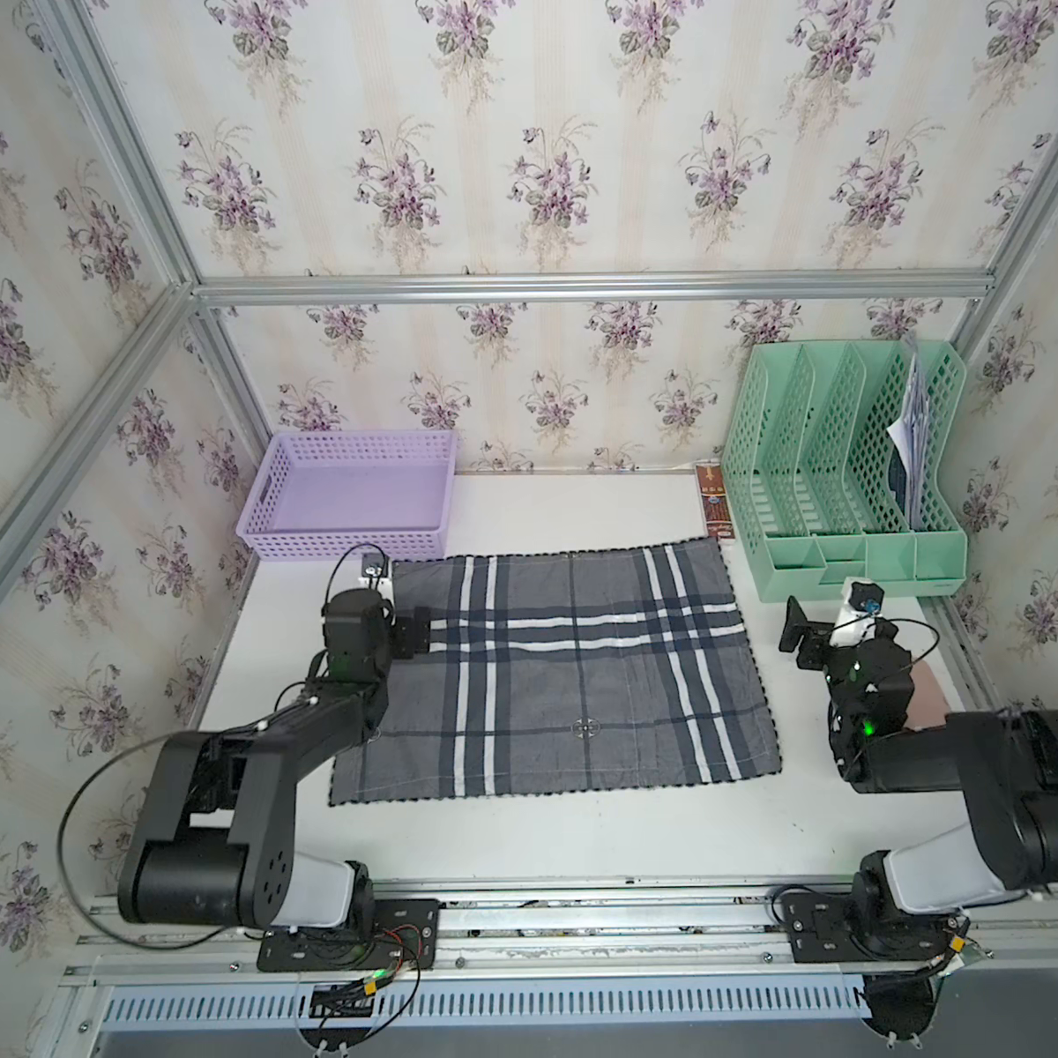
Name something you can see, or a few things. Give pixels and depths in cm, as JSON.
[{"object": "white papers in organizer", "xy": [906, 436], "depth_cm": 93.6}, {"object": "green plastic file organizer", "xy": [845, 465], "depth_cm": 109.0}]
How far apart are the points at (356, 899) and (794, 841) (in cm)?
54.2
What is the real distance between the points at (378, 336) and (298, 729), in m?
0.711
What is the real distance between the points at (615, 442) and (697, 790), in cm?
64.3
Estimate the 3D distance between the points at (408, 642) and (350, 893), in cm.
30.2
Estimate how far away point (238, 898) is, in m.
0.423
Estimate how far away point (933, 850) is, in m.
0.589
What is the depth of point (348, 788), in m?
0.852
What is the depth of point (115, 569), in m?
0.830
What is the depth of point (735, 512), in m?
1.163
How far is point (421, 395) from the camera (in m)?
1.144
